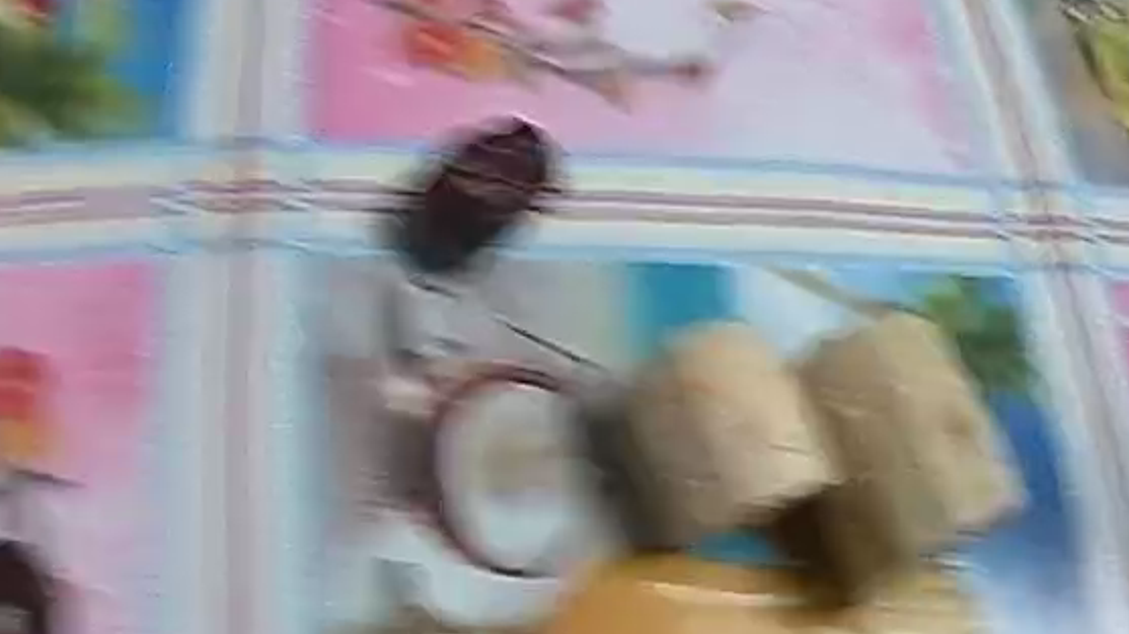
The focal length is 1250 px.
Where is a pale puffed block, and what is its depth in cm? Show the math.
Location: (728, 446)
Endpoints: (679, 335), (754, 521)
Apparent span = sqrt((754 - 679)^2 + (521 - 335)^2) = 201 px
Physical span: about 2.8 cm
Depth = focal length * physical span / apparent span = 1250 * 2.8 / 201 = 17.4 cm
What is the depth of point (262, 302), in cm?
17.9
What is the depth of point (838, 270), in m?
0.213
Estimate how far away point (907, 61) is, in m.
0.238
